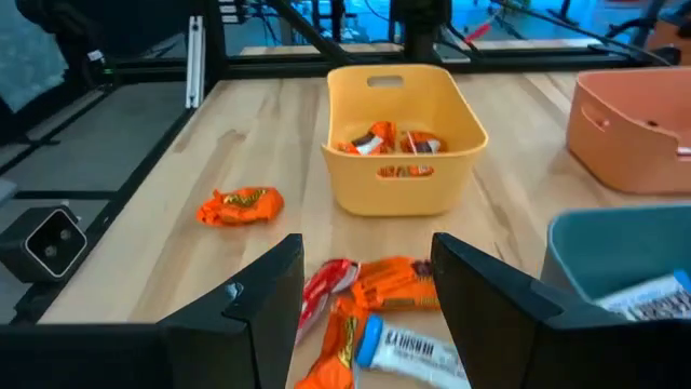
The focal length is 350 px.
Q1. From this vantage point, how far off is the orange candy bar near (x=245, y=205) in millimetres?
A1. 331 mm

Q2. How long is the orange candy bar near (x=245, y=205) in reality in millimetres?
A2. 78 mm

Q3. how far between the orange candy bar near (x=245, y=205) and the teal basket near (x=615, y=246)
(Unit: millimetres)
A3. 294 mm

